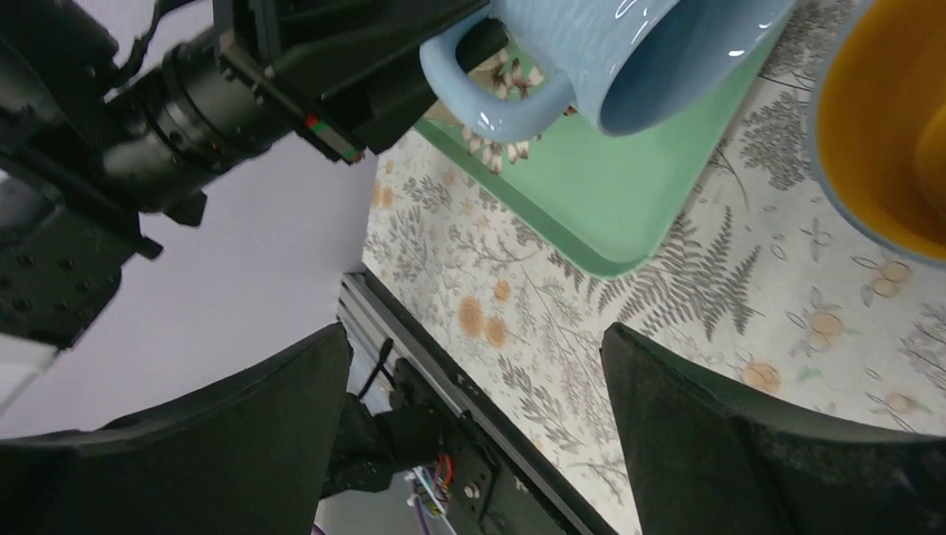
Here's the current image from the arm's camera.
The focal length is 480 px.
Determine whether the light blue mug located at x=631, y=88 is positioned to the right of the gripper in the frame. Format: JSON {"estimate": true}
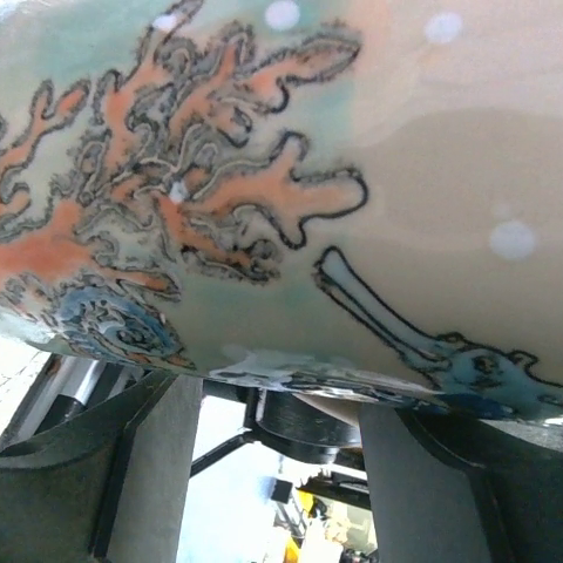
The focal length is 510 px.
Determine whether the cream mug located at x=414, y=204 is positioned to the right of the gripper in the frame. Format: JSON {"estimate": true}
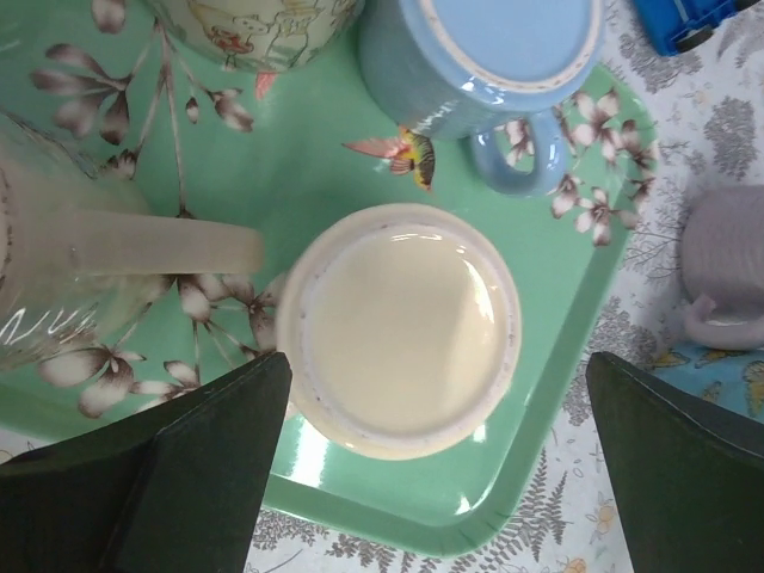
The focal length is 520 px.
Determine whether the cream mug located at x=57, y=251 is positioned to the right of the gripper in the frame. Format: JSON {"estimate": false}
